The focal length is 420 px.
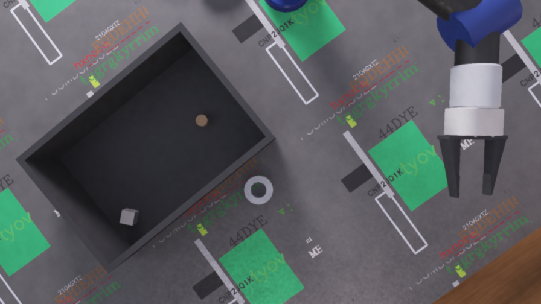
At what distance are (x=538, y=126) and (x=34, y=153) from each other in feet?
3.145

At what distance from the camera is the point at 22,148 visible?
86.3cm

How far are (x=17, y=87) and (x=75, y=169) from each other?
0.207 metres

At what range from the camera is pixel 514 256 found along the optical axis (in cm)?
80.8

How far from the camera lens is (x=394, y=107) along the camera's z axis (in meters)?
0.843

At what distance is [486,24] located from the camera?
1.916 feet

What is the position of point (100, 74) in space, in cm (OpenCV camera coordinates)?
(-34.6, -15.8, 85.6)

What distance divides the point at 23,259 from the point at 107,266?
256 millimetres

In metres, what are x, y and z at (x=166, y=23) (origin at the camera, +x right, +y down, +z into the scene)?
(-0.211, -0.260, 0.851)

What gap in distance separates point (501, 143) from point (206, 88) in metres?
0.537

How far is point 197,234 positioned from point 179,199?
0.079m

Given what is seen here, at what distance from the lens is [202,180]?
85.2cm

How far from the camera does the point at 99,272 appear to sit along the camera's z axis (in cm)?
86.3

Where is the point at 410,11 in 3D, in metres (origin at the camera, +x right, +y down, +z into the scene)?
(0.280, -0.280, 0.839)

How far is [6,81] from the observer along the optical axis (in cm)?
86.1

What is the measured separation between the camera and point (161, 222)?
737 millimetres

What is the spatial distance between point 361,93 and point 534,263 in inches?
17.23

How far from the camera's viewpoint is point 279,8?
0.823m
